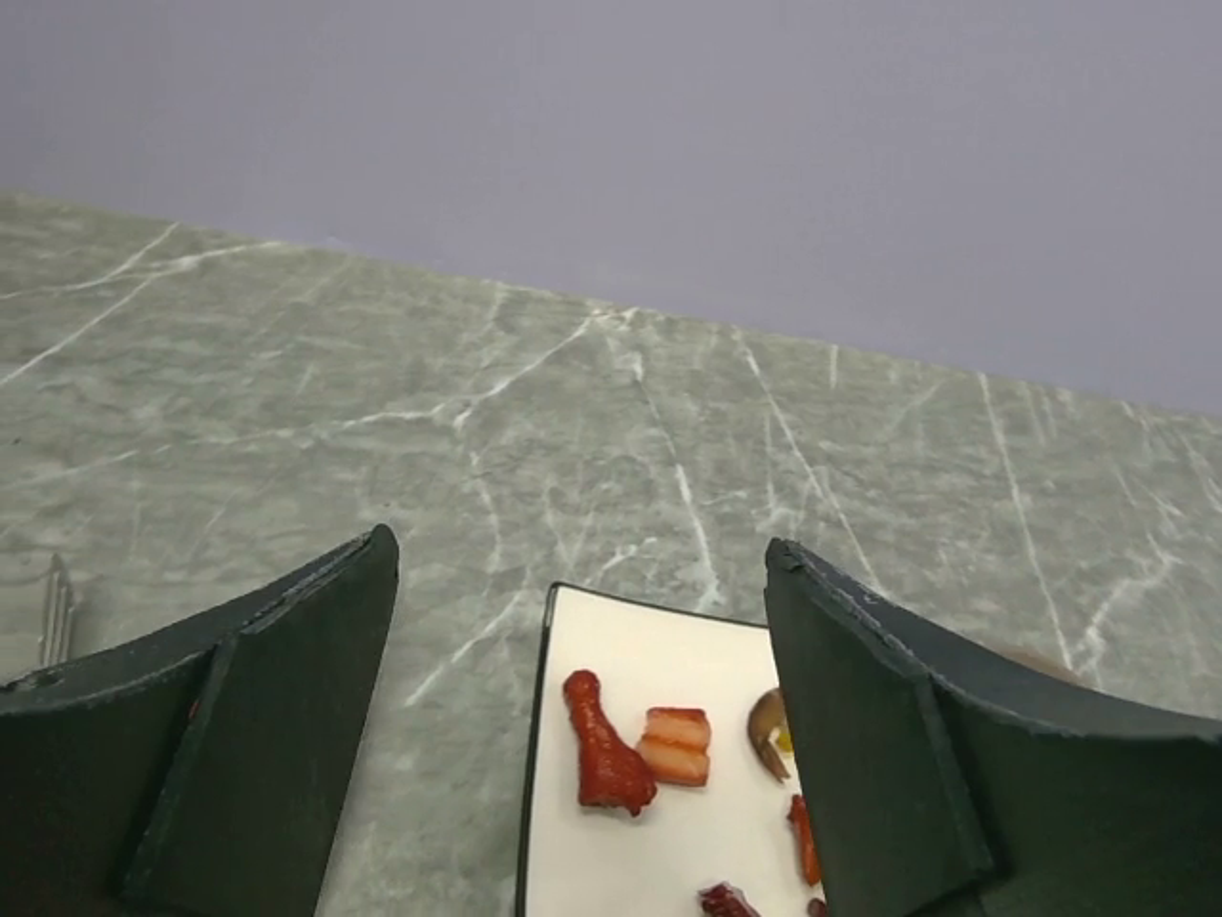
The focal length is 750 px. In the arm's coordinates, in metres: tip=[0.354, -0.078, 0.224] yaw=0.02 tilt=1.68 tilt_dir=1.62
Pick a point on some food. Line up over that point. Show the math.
Food: at (608, 747)
Where the gripper would land: (447, 881)
Offset right in the image: about 0.056 m
Offset up in the image: about 0.048 m
Image right, in the arm's axes = (cos(yaw), sin(yaw)) = (cos(0.02), sin(0.02)) = (1.000, 0.020)
Image up, in the arm's axes = (-sin(yaw), cos(yaw)) = (-0.020, 1.000)
Move = offset right * image right + offset up * image up = 0.056 * (1.000, 0.020) + 0.048 * (-0.020, 1.000) = (0.055, 0.049) m
Target = tip + move = (0.354, -0.078) + (0.055, 0.049) = (0.409, -0.029) m
Length of the move = sqrt(0.055^2 + 0.049^2) = 0.074 m
Already lined up (within 0.02 m)? 0.074 >= 0.02, so no
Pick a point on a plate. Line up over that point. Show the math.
Plate: at (650, 669)
Where the gripper would land: (447, 881)
Offset right in the image: about 0.079 m
Offset up in the image: about 0.093 m
Image right, in the arm's axes = (cos(yaw), sin(yaw)) = (cos(0.02), sin(0.02)) = (1.000, 0.020)
Image up, in the arm's axes = (-sin(yaw), cos(yaw)) = (-0.020, 1.000)
Move = offset right * image right + offset up * image up = 0.079 * (1.000, 0.020) + 0.093 * (-0.020, 1.000) = (0.077, 0.095) m
Target = tip + move = (0.354, -0.078) + (0.077, 0.095) = (0.431, 0.017) m
Length of the move = sqrt(0.077^2 + 0.095^2) = 0.122 m
Already lined up (within 0.02 m)? 0.122 >= 0.02, so no
